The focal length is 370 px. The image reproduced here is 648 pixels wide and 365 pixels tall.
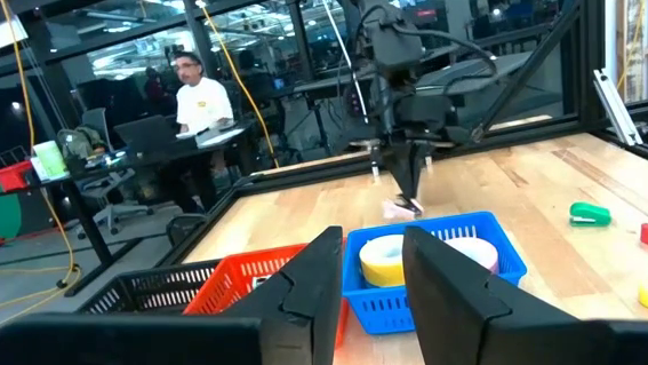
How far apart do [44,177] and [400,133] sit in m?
2.562

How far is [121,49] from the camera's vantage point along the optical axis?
11.222 ft

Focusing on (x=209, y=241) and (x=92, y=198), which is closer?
(x=209, y=241)

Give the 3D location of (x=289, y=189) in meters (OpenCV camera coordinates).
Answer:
(-0.072, 0.015, 0.800)

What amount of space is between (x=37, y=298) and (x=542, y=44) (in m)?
3.274

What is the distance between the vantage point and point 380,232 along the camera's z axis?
40.3 cm

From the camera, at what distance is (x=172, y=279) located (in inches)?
17.97

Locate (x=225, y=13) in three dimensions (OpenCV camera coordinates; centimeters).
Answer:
(-85.4, -147.5, 322.6)

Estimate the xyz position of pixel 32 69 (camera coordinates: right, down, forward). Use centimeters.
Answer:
(-262.6, -102.1, 338.9)

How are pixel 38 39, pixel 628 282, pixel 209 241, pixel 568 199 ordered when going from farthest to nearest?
pixel 38 39, pixel 209 241, pixel 568 199, pixel 628 282

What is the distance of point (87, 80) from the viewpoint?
3.488m

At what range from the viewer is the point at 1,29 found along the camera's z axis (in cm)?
319.4

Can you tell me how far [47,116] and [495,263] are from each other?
13.817ft

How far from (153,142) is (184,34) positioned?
1603 millimetres

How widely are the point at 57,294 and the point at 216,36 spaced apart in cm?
233.7

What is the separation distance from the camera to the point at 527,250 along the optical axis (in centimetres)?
39.8

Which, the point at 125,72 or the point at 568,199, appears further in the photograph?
the point at 125,72

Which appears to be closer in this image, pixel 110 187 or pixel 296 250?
pixel 296 250

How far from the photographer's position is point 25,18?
333.1 cm

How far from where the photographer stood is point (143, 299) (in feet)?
1.546

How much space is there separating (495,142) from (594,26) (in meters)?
0.253

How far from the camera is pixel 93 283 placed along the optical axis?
2.620 m

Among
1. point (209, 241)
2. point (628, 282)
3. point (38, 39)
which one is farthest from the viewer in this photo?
point (38, 39)
